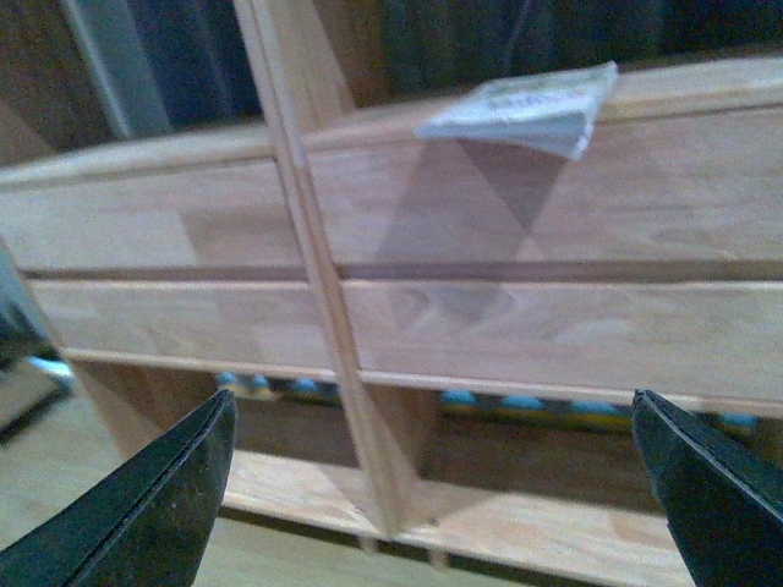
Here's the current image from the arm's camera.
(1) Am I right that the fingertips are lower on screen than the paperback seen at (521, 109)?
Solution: Yes.
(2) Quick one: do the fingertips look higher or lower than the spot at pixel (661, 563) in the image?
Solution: Higher.
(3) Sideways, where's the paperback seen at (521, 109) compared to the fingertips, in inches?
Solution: Right 3.8 inches.
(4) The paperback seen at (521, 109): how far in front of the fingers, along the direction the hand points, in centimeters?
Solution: 33.6 centimeters.
